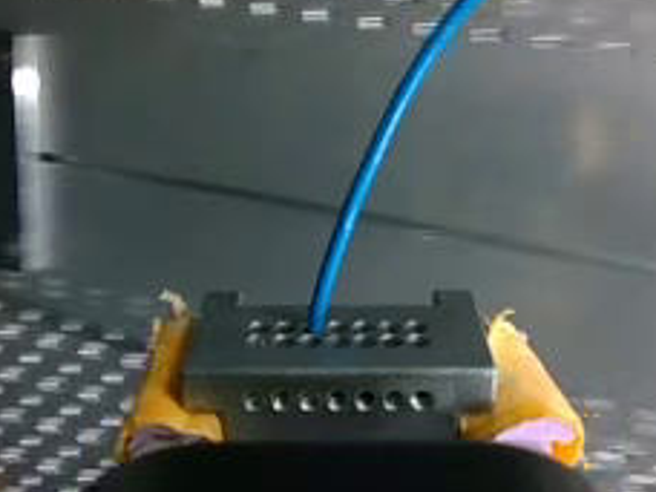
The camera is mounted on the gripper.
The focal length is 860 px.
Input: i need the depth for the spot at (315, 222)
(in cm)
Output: Approx. 32.4 centimetres
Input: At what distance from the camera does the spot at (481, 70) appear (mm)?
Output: Approx. 292 millimetres
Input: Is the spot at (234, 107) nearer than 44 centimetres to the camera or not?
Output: Yes
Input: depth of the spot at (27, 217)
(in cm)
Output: Approx. 35.7 centimetres
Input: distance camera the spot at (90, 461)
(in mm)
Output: Approx. 383 millimetres
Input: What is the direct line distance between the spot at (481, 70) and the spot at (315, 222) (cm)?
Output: Approx. 8.2 centimetres
